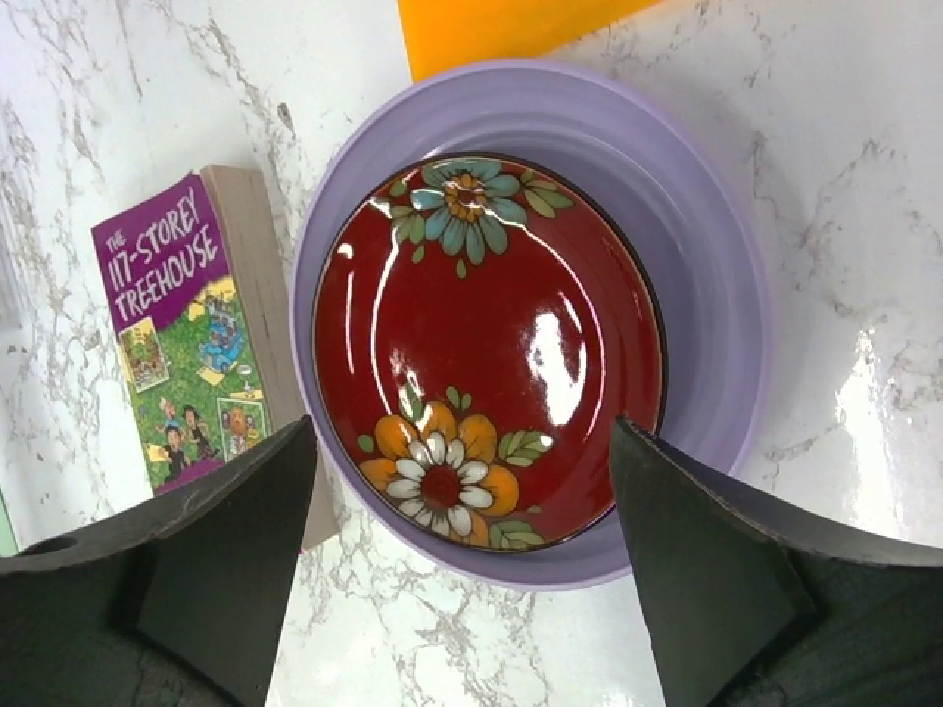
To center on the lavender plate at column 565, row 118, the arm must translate right.
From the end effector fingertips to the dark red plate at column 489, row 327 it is 8.2 cm.
